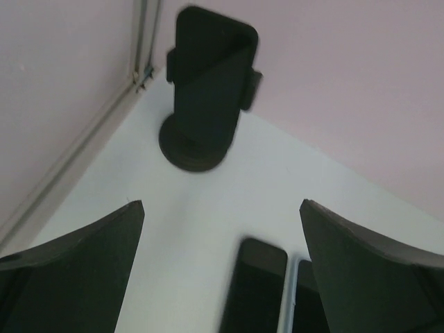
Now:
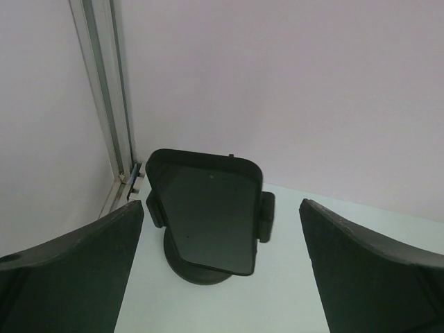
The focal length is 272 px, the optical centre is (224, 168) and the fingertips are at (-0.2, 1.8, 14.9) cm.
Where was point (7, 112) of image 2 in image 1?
out of view
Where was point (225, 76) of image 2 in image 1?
out of view
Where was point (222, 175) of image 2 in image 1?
[230, 32]
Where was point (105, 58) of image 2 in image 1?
out of view
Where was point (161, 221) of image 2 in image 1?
[172, 75]
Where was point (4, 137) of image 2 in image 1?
out of view
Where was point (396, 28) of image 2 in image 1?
out of view
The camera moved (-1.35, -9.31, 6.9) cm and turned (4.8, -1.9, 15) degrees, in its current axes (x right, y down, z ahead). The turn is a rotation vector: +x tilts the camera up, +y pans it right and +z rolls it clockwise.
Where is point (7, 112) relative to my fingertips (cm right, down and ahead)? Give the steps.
Same point in image 1: out of view, so can't triangulate
Depth by eye ≈ 17.3 cm
Right of the camera ≈ -14.0 cm
Down from the camera ≈ -3.7 cm
From the fingertips = (right, down, depth) − fingertips = (-14.0, -3.7, 17.3) − (-0.2, 1.8, 14.9) = (-13.8, -5.5, 2.4) cm
Would the fingertips close on that exact spot? no
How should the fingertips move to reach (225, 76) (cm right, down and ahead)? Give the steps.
Same point in image 1: out of view, so can't triangulate
Depth by eye ≈ 28.2 cm
Right of the camera = (x − centre x) × depth / focal length = (225 − 224) × 28.2 / 272 = 0.1 cm
Down from the camera = (y − centre y) × depth / focal length = (76 − 168) × 28.2 / 272 = -9.5 cm
From the fingertips = (right, down, depth) − fingertips = (0.1, -9.5, 28.2) − (-0.2, 1.8, 14.9) = (0.3, -11.3, 13.3) cm
Would the fingertips close on that exact spot? no
